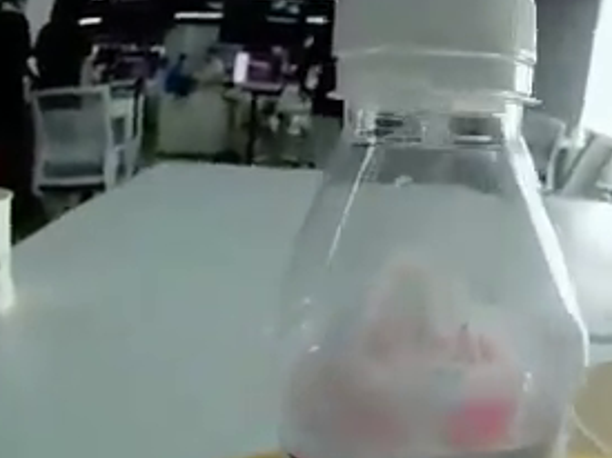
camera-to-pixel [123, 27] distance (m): 3.0
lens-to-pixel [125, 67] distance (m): 3.1
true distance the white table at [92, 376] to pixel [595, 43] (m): 4.7
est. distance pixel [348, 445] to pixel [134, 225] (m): 0.5
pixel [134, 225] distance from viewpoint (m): 0.5
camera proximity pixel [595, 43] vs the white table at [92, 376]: white table at [92, 376]
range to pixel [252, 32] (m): 3.1
